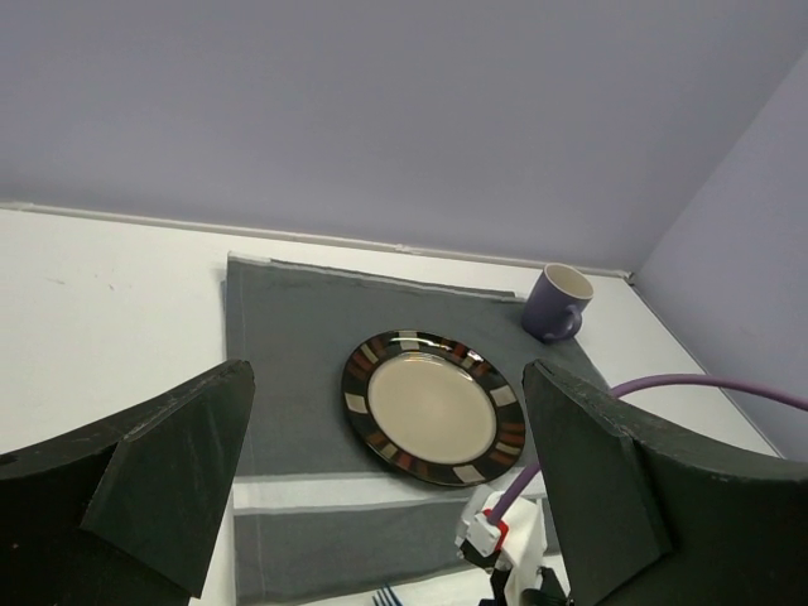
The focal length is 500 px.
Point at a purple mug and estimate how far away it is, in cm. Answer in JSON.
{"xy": [562, 291], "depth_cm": 68.7}
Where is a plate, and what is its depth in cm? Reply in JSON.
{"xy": [427, 403], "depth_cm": 57.6}
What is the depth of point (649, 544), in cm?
7.4
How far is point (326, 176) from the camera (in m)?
0.726
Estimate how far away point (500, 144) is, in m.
0.763
